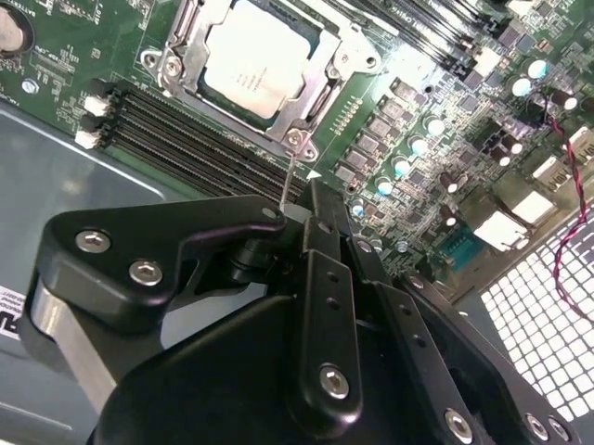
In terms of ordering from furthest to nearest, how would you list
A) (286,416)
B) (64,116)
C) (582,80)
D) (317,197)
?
(64,116)
(582,80)
(317,197)
(286,416)

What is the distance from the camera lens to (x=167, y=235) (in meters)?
0.08

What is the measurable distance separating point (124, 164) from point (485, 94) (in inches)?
7.98

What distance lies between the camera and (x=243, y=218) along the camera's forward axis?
0.333 feet

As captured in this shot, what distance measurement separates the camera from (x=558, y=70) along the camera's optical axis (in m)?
0.18

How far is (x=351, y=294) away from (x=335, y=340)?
19 mm

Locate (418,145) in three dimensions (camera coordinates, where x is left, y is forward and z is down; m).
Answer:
(-0.064, 0.192, -0.040)

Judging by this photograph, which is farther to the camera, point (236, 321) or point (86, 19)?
point (86, 19)

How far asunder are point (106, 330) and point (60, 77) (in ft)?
0.60

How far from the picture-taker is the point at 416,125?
19.5cm

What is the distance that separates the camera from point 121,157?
0.704ft

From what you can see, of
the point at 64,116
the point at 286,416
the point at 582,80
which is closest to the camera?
the point at 286,416

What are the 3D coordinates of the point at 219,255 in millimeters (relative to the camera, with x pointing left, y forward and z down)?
(22, 106, 10)

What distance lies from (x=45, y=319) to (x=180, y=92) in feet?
0.49

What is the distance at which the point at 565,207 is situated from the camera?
0.18 m

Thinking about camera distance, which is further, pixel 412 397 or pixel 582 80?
pixel 582 80

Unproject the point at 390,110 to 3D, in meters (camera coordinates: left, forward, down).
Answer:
(-0.048, 0.184, -0.055)

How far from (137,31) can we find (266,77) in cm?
6.8

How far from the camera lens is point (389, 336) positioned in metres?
0.09

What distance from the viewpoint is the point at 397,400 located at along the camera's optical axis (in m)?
0.07

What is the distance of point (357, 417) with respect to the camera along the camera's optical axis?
0.06m

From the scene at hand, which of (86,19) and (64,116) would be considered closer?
(86,19)

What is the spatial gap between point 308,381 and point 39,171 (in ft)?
0.66
